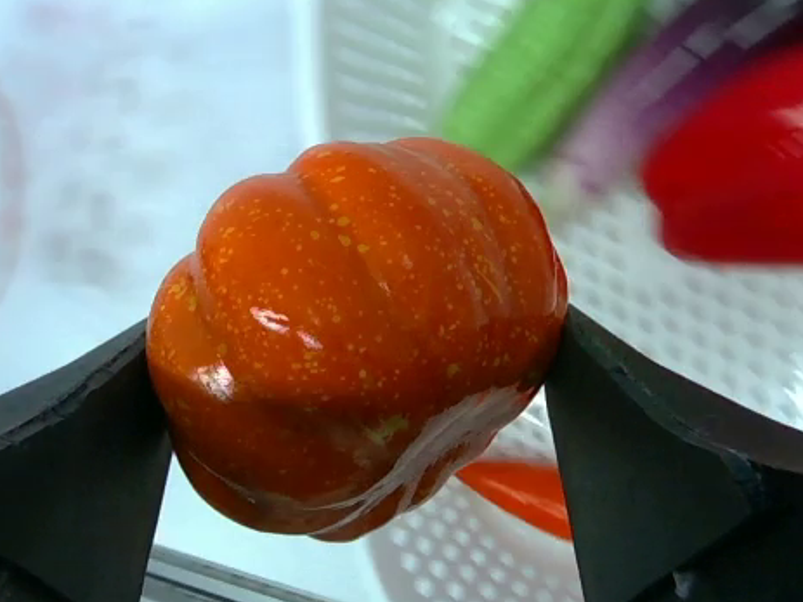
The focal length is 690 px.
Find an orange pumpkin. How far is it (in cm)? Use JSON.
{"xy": [352, 271], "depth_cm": 9.8}
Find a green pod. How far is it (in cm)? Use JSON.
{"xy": [561, 37], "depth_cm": 26.3}
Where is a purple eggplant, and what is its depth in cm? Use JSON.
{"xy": [743, 2], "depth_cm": 23.9}
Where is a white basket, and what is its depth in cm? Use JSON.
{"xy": [352, 19], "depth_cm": 27.3}
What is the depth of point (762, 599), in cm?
6.3
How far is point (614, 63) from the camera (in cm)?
25.9
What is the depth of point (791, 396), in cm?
27.5
